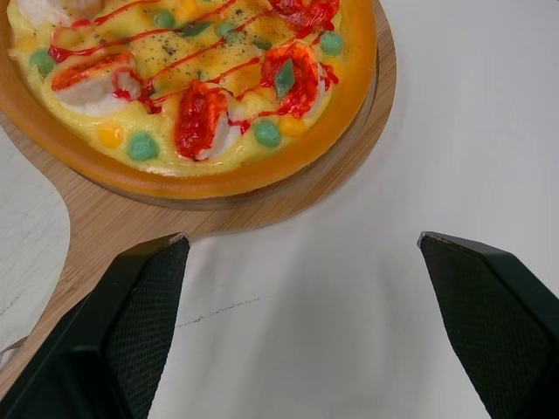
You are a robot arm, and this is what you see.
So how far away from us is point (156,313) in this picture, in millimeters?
77 millimeters
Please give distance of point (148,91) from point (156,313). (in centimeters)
9 centimeters
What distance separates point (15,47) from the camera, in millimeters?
132 millimeters
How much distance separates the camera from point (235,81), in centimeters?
14 centimeters
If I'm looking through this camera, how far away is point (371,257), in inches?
6 inches
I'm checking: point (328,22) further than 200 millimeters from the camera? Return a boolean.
False
